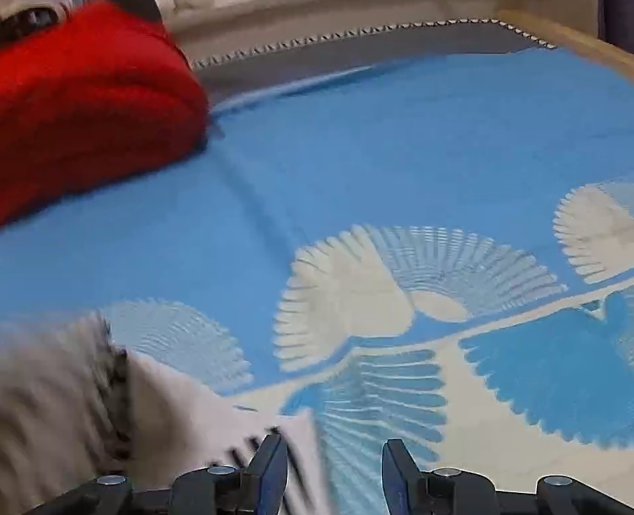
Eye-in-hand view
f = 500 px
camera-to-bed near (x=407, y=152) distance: 63.9 cm
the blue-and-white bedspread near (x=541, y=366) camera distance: 35.3 cm
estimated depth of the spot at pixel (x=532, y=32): 106.4 cm
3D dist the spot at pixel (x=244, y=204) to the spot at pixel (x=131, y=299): 17.9 cm
